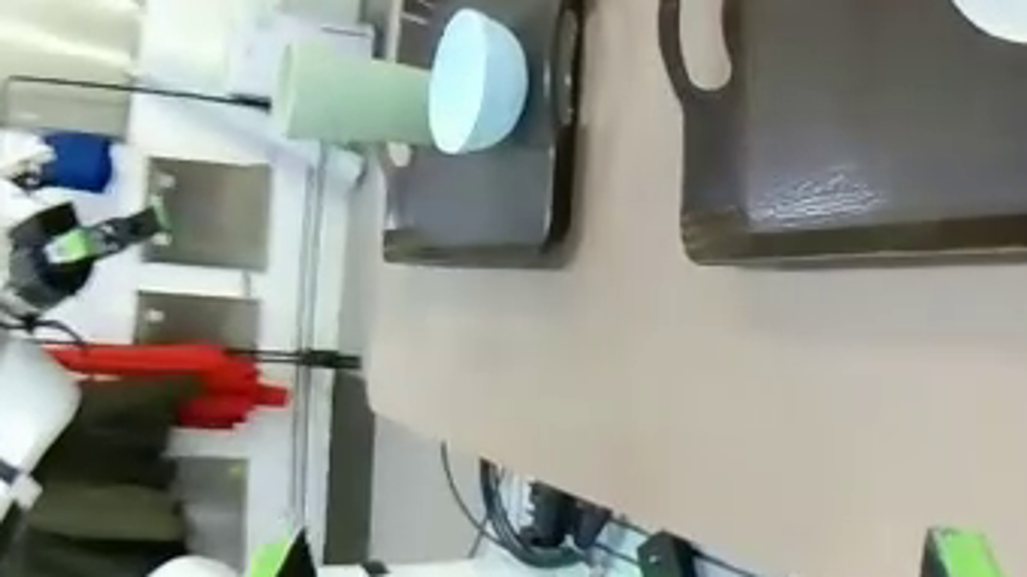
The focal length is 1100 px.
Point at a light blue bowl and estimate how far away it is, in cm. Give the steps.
Pixel: (478, 86)
Opposite edges: (478, 13), (478, 149)
Span in pixels = 149 - 13 = 136 px
Real span ≈ 10.4 cm
Depth = focal length · real span / span in pixels = 1100 · 10.4 / 136 = 84.1 cm
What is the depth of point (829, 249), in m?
0.51
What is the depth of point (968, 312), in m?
0.45
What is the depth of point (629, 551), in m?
0.96
